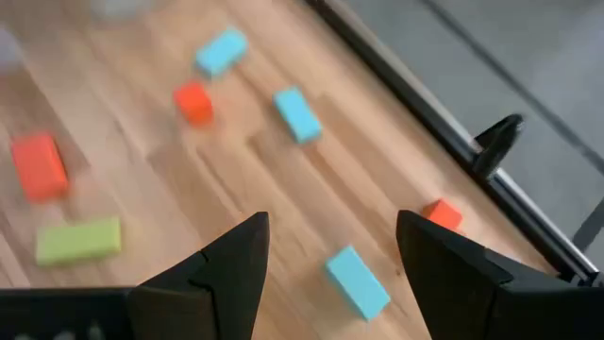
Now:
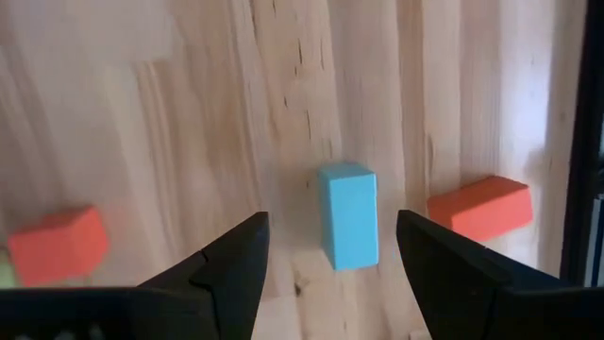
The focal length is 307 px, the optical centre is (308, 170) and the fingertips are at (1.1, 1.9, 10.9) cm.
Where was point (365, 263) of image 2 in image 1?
[382, 303]
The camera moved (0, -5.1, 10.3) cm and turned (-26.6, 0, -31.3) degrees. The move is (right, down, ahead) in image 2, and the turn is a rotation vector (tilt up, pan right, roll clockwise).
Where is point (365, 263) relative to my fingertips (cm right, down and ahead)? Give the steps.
Same point in image 1: (382, 303)
Lens distortion: small
Corrected for the turn = (382, 303) rotated by (26.6, 0, 31.3) degrees = (339, 176)
Parallax in y = 176 - 263 = -87 px
Pixels from centre = 176 - 170 = 6 px
Depth = (focal length · move down - pixels from centre · move ahead) / parallax = (307 · (-5.1) - 6 · 10.3) / (-87) = (-1565.7 - 61.8) / (-87) = -1627.5 / (-87) = 18.7 cm
Right of the camera = (x - centre x) · depth / focal length = (365 - 308) · 18.7 / 307 = 3.5 cm
Down from the camera = (y - centre y) · depth / focal length = (263 - 170) · 18.7 / 307 = 5.7 cm
From the fingertips = (right, down, depth) - fingertips = (3.5, 5.7, 18.7) - (1.1, 1.9, 10.9) = (2.4, 3.8, 7.8) cm
Between the fingers? no
